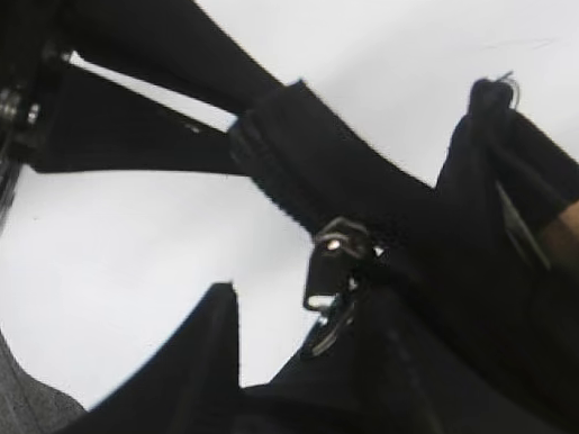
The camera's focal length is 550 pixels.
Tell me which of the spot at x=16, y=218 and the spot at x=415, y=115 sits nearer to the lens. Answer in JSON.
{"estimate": "spot at x=415, y=115"}
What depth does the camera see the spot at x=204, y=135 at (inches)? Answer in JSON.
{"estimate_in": 4.4}
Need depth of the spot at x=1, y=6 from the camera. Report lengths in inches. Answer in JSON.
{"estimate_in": 3.9}
